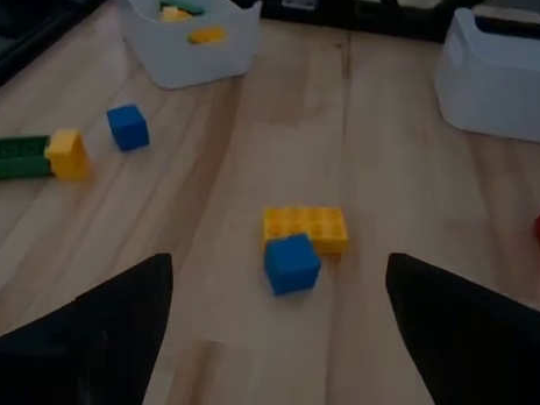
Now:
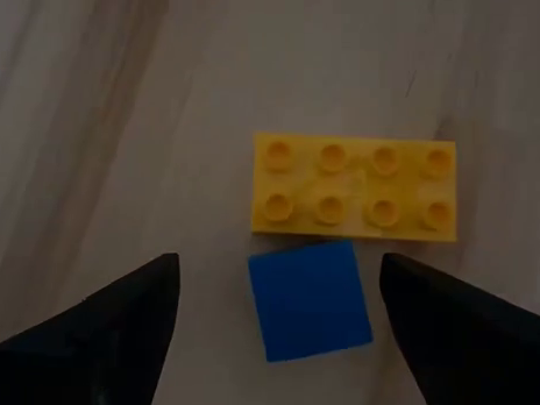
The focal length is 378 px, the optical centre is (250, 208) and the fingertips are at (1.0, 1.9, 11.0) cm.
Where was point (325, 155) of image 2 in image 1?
[291, 212]
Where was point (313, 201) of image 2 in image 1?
[290, 226]
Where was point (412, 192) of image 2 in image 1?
[327, 222]
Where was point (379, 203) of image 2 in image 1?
[315, 224]
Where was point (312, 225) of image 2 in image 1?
[290, 234]
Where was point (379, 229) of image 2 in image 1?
[317, 235]
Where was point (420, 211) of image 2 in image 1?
[331, 227]
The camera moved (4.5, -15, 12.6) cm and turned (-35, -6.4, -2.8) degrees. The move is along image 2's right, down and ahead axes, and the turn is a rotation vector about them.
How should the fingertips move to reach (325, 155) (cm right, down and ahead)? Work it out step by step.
Match in image 1: (291, 212)
Lens distortion: small
With the camera's turn undone = (291, 212) rotated by (35, 6.4, 2.8) degrees = (356, -50)
Parallax in y = -50 − 155 = -205 px
Pixels from centre = -50 − 208 = -258 px
Depth = (focal length × move down − pixels from centre × move ahead) / parallax = (378 × (-15) − (-258) × 12.6) / (-205) = (-5670 − (-3250.8)) / (-205) = -2419.2 / (-205) = 11.8 cm
Right of the camera = (x − centre x) × depth / focal length = (325 − 250) × 11.8 / 378 = 2.3 cm
Down from the camera = (y − centre y) × depth / focal length = (155 − 208) × 11.8 / 378 = -1.7 cm
From the fingertips = (right, down, depth) − fingertips = (2.3, -1.7, 11.8) − (1.0, 1.9, 11.0) = (1.3, -3.6, 0.8) cm
Would the fingertips close on that exact spot? no
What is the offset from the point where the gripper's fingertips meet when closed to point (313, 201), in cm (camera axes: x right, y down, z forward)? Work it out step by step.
Match in image 1: (290, 226)
Lens distortion: small
With the camera's turn undone = (290, 226) rotated by (35, 6.4, 2.8) degrees = (352, -29)
Parallax in y = -29 − 201 = -230 px
Pixels from centre = -29 − 208 = -237 px
Depth = (focal length × move down − pixels from centre × move ahead) / parallax = (378 × (-15) − (-237) × 12.6) / (-230) = (-5670 − (-2986.2)) / (-230) = -2683.8 / (-230) = 11.7 cm
Right of the camera = (x − centre x) × depth / focal length = (313 − 250) × 11.7 / 378 = 1.9 cm
Down from the camera = (y − centre y) × depth / focal length = (201 − 208) × 11.7 / 378 = -0.2 cm
From the fingertips = (right, down, depth) − fingertips = (1.9, -0.2, 11.7) − (1.0, 1.9, 11.0) = (0.9, -2.1, 0.7) cm
Would the fingertips close on that exact spot? maybe
